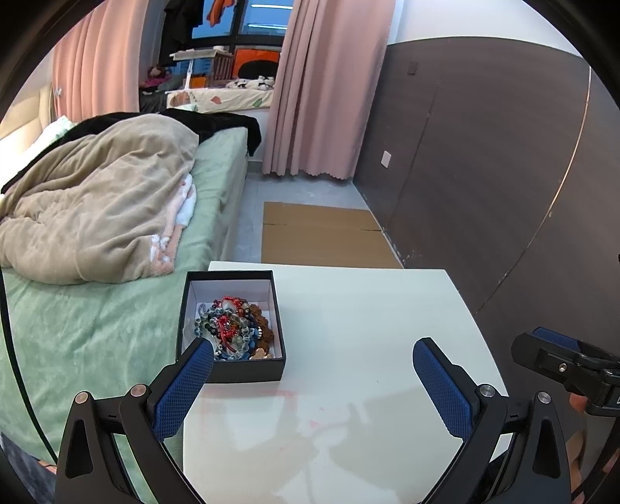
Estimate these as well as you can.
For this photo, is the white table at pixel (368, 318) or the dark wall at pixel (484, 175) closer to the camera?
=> Comparing the white table at pixel (368, 318) with the dark wall at pixel (484, 175), the nearer to the camera is the white table.
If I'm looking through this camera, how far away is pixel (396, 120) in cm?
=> In this image, the depth of pixel (396, 120) is roughly 113.7cm.
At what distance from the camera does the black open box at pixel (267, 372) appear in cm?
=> The depth of the black open box at pixel (267, 372) is 22.0cm.
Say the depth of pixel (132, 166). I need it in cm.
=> The estimated depth of pixel (132, 166) from the camera is 39.3cm.
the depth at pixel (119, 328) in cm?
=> The photo places pixel (119, 328) at a depth of 23.5cm.
